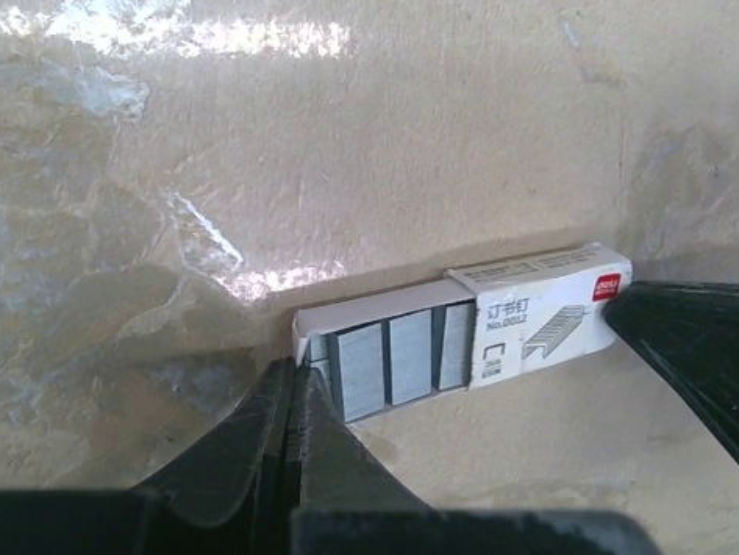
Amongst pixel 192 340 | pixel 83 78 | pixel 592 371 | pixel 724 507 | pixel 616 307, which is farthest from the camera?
pixel 724 507

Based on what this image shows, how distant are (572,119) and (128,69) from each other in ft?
0.410

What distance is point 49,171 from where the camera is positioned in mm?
121

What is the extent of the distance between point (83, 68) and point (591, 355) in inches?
7.03

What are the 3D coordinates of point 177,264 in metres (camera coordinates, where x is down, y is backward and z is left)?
(-0.003, -0.138, 0.045)

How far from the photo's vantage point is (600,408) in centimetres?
22.5

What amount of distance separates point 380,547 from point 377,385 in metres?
0.128

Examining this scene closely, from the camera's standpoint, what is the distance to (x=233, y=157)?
5.44 inches

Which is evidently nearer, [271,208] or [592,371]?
[271,208]

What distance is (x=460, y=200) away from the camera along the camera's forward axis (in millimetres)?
171

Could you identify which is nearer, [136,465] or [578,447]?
[136,465]

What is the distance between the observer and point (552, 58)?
0.570 feet

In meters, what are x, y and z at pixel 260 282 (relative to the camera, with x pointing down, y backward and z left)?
(0.001, -0.149, 0.027)

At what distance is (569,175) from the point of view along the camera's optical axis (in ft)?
0.617

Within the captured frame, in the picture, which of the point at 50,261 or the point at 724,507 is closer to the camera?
the point at 50,261

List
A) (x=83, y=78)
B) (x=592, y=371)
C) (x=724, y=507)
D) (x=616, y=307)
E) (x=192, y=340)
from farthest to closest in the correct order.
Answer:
1. (x=724, y=507)
2. (x=592, y=371)
3. (x=616, y=307)
4. (x=192, y=340)
5. (x=83, y=78)

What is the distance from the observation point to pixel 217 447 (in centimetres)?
9.1

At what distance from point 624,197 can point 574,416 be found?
0.254 ft

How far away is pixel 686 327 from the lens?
175 millimetres

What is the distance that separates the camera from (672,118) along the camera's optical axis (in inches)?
7.97

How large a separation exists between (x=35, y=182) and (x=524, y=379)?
0.154 m

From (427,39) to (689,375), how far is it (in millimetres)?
118

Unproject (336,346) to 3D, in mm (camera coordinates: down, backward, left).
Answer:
(17, -148, 8)
